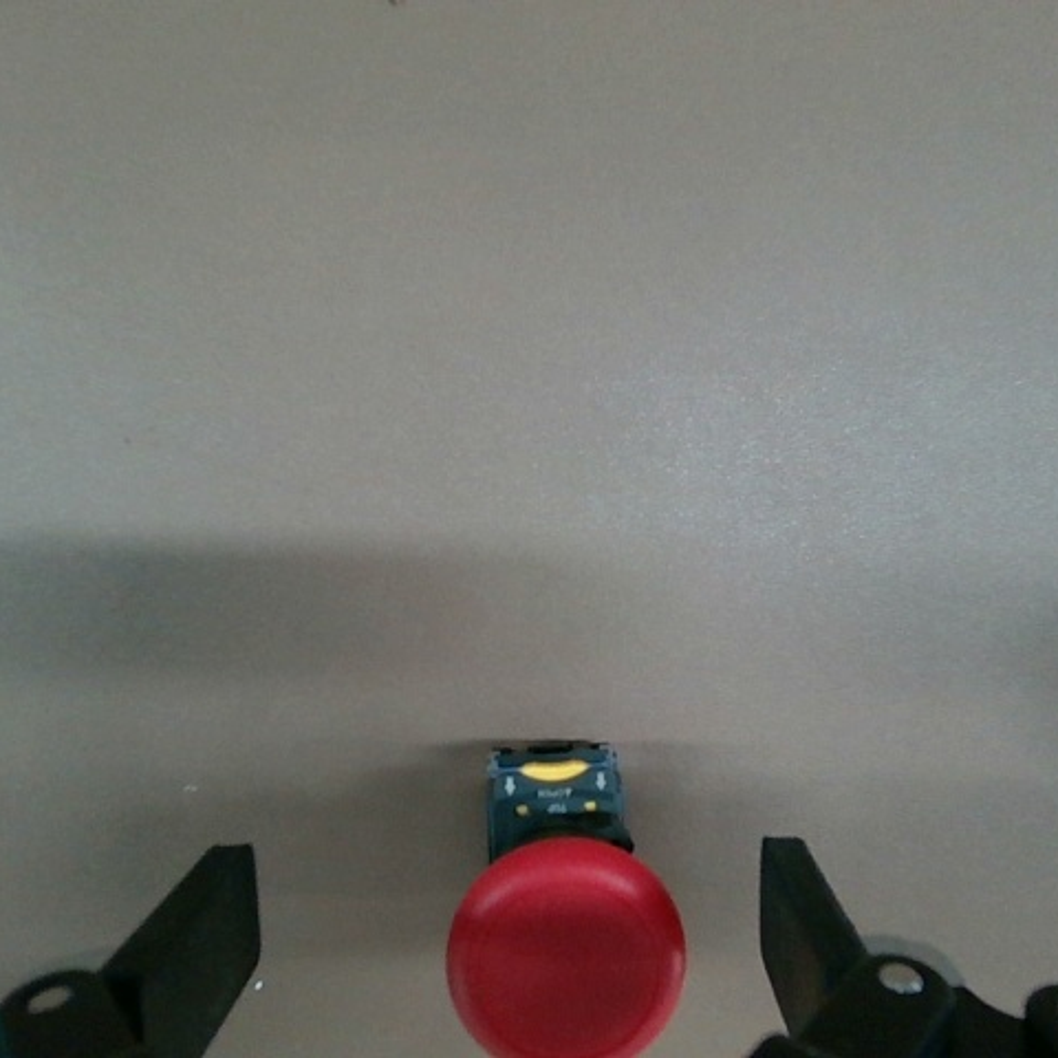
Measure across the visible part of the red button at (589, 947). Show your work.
Real span ≈ 3.8 cm
Endpoints: (448, 947), (684, 947)
Span in pixels = 684 - 448 = 236 px
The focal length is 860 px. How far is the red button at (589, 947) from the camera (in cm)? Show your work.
Distance = focal length · real span / span in pixels = 860 · 3.8 / 236 = 13.8 cm
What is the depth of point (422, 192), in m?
0.206
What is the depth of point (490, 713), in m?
0.209
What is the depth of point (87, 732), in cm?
20.3
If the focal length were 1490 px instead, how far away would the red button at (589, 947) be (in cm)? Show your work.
Distance = focal length · real span / span in pixels = 1490 · 3.8 / 236 = 24.0 cm
